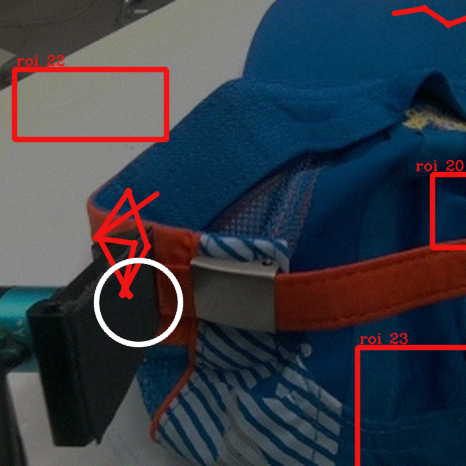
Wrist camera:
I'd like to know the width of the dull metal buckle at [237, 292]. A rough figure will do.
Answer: 2 cm.
